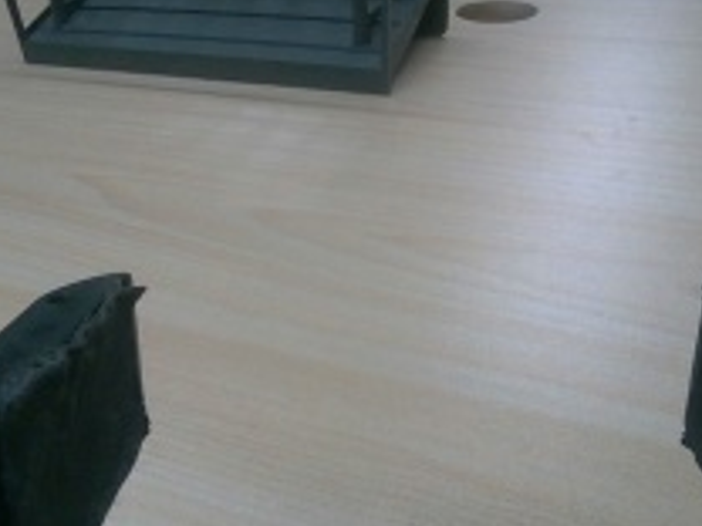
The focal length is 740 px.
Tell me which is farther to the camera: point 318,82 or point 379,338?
point 318,82

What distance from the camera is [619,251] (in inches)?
9.07

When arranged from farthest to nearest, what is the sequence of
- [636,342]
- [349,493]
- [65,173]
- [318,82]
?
1. [318,82]
2. [65,173]
3. [636,342]
4. [349,493]

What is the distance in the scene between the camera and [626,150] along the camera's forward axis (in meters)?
0.285

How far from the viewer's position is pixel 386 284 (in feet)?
0.741

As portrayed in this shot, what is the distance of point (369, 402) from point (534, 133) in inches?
6.51

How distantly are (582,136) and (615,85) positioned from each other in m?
0.055

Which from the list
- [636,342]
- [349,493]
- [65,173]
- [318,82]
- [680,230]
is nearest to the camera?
[349,493]

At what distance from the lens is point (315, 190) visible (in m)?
0.277

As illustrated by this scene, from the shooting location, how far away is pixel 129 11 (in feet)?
1.373

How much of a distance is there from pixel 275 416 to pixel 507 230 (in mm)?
107

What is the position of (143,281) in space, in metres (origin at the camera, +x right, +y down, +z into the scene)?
(-0.067, 0.006, 0.235)

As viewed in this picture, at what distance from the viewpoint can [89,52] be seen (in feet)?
1.327

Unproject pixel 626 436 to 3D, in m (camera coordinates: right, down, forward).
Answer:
(0.063, 0.040, 0.168)

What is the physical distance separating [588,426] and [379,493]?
52mm

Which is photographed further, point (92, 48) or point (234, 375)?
point (92, 48)

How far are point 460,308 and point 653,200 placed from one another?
9.0cm

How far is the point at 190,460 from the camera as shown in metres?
0.173

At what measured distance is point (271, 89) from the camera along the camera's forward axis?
14.34 inches

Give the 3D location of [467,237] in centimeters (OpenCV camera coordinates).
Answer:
(3.9, -0.8, 24.4)

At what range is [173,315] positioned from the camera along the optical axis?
0.722ft

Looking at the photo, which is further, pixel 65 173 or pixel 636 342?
pixel 65 173

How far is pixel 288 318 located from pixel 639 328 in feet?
0.320
